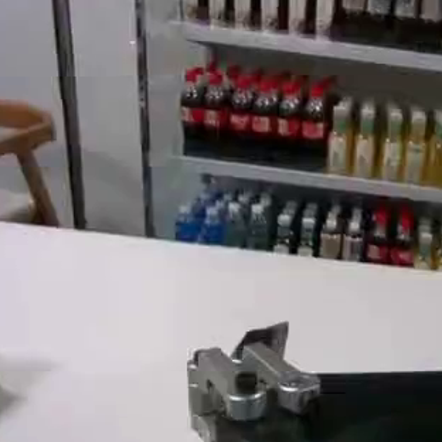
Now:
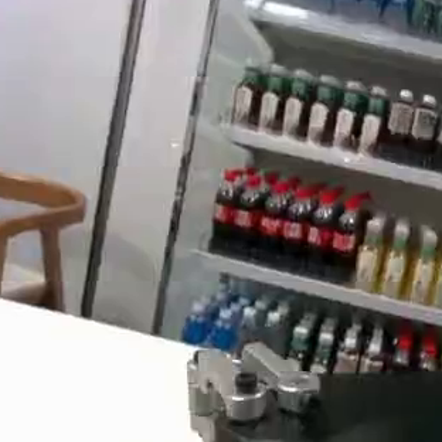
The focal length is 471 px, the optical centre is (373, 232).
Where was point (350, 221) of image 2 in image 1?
[317, 109]
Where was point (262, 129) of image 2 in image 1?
[214, 22]
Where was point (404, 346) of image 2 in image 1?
[382, 221]
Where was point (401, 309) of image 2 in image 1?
[376, 188]
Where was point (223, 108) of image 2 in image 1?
[169, 3]
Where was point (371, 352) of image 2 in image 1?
[352, 230]
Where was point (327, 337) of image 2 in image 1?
[310, 221]
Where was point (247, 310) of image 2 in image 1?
[231, 206]
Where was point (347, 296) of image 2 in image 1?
[324, 182]
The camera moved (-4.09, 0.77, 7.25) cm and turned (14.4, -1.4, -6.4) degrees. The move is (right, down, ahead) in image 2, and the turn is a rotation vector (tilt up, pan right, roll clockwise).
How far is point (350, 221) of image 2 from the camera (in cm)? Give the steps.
Same point in image 1: (317, 109)
Lens distortion: small
With the camera's turn undone = (317, 109) rotated by (-14.4, 1.4, 6.4) degrees = (337, 225)
Shift in x = 337 - 350 = -13 px
Pixels from centre = 337 - 373 = -36 px
Depth = (focal length * move right - pixels from centre * move ahead) / shift = (471 * (-4.09) - (-36) * 7.25) / (-13) = (-1926.39 - (-261)) / (-13) = -1665.39 / (-13) = 128.1 cm
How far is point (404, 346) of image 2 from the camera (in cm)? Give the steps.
Same point in image 1: (382, 221)
Lens distortion: small
With the camera's turn undone = (382, 221) rotated by (-14.4, 1.4, 6.4) degrees = (388, 343)
Shift in x = 388 - 404 = -16 px
Pixels from centre = 388 - 373 = 15 px
Depth = (focal length * move right - pixels from centre * move ahead) / shift = (471 * (-4.09) - 15 * 7.25) / (-16) = (-1926.39 - 108.75) / (-16) = -2035.14 / (-16) = 127.2 cm
